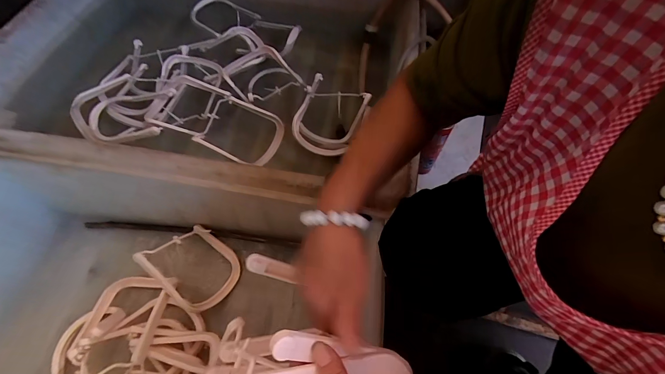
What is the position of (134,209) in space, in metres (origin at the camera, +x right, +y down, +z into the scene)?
(-0.503, 0.057, 0.770)

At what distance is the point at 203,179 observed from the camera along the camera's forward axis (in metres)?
0.612

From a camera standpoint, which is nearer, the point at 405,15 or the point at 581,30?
the point at 581,30

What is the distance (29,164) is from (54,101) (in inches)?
13.46

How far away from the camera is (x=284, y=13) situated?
3.985ft

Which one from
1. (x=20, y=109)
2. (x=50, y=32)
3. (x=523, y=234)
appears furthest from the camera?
(x=50, y=32)

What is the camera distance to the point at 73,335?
0.655 meters

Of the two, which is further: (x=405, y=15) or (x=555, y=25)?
(x=405, y=15)

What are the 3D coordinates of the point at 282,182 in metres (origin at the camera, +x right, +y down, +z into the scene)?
(-0.098, -0.009, 0.598)

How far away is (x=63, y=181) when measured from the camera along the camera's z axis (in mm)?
670

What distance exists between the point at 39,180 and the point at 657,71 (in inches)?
37.93

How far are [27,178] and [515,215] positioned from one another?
92.3 cm

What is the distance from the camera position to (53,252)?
743 mm

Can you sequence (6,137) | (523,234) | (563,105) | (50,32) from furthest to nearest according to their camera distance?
(50,32), (6,137), (523,234), (563,105)

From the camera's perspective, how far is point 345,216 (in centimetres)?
28.5

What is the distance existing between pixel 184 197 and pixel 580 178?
0.693 m

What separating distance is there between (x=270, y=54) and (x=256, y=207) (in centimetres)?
53.2

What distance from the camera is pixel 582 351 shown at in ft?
0.831

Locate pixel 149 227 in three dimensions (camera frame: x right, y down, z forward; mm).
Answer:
(-496, 108, 821)

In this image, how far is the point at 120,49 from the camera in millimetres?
1048

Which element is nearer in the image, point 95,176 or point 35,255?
point 95,176

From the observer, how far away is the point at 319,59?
107.9 cm

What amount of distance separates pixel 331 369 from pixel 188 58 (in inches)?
38.26
